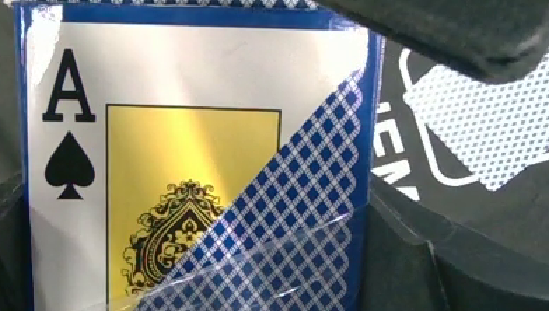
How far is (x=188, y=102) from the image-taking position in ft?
0.350

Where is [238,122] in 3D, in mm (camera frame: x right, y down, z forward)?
(-7, -6, 108)

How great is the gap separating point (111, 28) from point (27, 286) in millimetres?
53

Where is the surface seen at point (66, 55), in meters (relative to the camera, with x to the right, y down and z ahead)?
(-0.037, -0.017, 0.102)

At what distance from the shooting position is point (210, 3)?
0.103 metres

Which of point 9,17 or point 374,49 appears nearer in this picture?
point 374,49

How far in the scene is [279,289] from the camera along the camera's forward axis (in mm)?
117

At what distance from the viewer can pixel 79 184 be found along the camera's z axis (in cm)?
10.9

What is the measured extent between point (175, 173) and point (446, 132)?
20.0cm

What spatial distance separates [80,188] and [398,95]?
0.196m

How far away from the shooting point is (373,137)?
111 millimetres

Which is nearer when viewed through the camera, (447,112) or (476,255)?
(476,255)

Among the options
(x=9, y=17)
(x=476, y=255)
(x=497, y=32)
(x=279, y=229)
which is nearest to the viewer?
(x=497, y=32)

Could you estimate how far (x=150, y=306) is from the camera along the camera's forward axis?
116mm

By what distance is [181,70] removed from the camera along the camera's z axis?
0.105 metres

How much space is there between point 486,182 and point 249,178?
0.208 meters

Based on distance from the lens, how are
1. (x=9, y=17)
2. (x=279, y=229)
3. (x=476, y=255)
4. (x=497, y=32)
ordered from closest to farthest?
(x=497, y=32) → (x=476, y=255) → (x=279, y=229) → (x=9, y=17)

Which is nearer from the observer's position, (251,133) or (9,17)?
(251,133)

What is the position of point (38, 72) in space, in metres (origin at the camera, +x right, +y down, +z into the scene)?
(-0.042, -0.015, 0.102)

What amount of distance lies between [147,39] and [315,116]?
0.107 feet

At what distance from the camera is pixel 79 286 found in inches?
4.49

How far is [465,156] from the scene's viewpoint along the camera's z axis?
28.9cm
